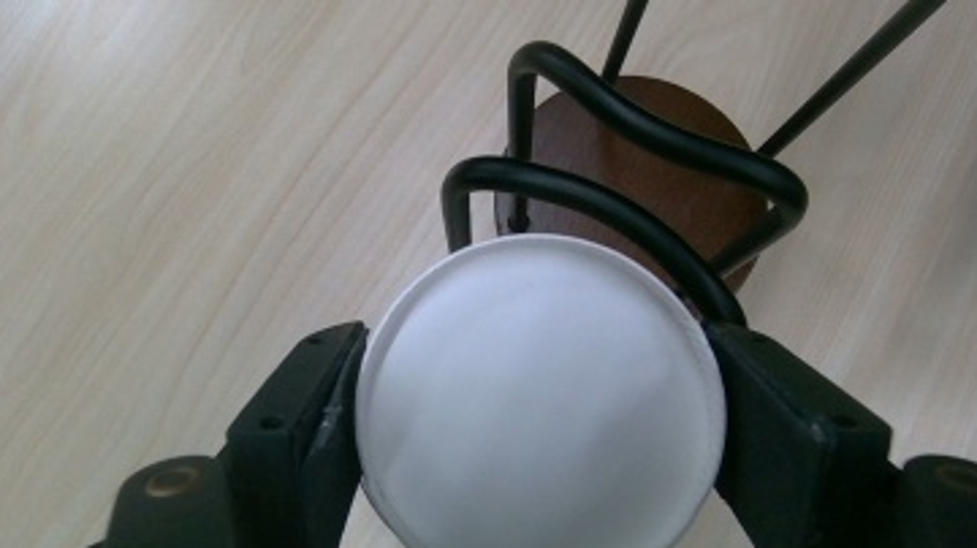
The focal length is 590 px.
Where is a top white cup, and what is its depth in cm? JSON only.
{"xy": [538, 435], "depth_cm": 8.3}
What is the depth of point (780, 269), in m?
0.237
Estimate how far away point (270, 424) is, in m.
0.072
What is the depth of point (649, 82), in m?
0.239
